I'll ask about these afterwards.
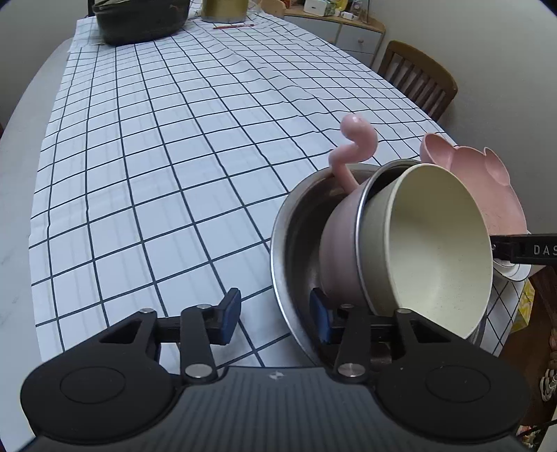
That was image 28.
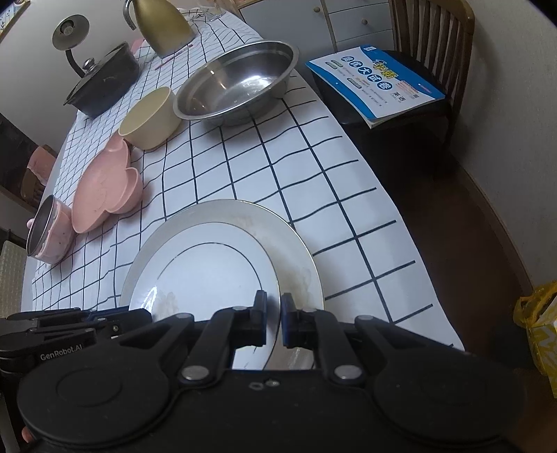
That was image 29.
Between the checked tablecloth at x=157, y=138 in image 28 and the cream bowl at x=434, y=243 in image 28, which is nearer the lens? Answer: cream bowl
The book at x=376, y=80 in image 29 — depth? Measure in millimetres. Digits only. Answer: 665
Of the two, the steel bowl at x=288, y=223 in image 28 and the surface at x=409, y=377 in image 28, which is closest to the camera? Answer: surface at x=409, y=377 in image 28
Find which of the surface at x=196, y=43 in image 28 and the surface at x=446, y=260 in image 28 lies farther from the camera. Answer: surface at x=196, y=43 in image 28
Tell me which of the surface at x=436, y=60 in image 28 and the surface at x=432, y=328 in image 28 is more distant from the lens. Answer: surface at x=436, y=60 in image 28
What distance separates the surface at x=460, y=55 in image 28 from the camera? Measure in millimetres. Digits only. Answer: 676
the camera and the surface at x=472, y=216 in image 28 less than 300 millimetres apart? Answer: yep
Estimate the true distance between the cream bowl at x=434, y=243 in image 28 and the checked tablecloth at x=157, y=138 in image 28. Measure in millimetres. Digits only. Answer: 286
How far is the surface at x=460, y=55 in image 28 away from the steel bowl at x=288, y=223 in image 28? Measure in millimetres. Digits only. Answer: 1167
